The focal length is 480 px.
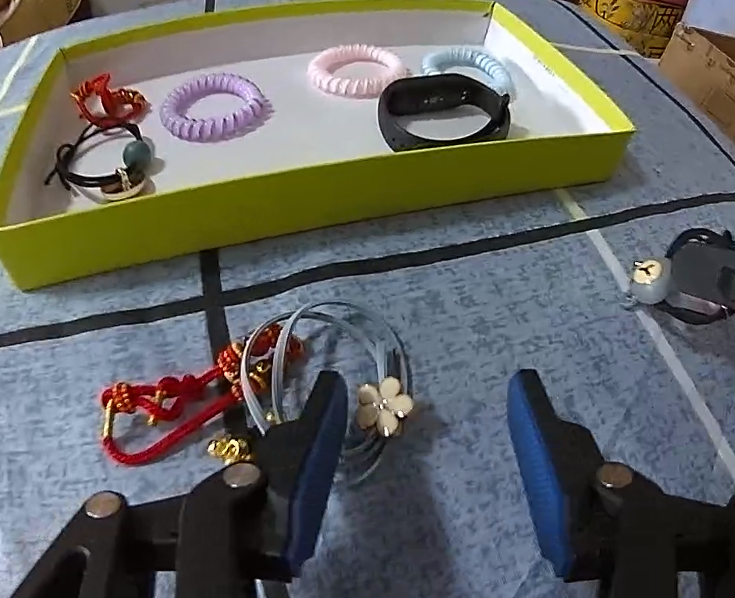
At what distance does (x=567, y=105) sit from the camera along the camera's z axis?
230mm

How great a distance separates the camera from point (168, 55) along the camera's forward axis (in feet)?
0.767

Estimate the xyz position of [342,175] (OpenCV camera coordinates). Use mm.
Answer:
(-9, -42, 159)

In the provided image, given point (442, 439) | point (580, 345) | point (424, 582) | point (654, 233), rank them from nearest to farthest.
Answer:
point (424, 582)
point (442, 439)
point (580, 345)
point (654, 233)

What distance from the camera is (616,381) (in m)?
0.150

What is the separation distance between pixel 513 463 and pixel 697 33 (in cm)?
72.4

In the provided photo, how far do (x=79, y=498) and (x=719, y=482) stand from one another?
0.682 ft

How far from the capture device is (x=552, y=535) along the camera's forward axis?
7.1 cm

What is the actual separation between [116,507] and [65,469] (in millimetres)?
73

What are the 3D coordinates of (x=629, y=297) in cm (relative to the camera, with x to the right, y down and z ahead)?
(10.3, 0.1, 17.1)

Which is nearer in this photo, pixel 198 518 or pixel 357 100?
pixel 198 518

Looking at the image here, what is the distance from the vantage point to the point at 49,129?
0.192 meters

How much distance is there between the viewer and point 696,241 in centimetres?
13.7

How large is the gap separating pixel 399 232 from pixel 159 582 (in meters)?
0.147

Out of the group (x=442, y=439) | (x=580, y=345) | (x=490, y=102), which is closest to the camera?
(x=442, y=439)

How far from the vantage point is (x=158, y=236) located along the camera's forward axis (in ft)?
0.510

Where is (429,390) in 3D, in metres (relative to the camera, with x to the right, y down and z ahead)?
(0.019, 0.029, 0.146)

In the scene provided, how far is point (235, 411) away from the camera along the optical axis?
139 mm

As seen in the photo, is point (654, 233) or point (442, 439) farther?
point (654, 233)

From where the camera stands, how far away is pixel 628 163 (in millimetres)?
222

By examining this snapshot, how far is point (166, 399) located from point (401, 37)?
249 mm

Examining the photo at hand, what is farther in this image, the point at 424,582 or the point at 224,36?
the point at 224,36
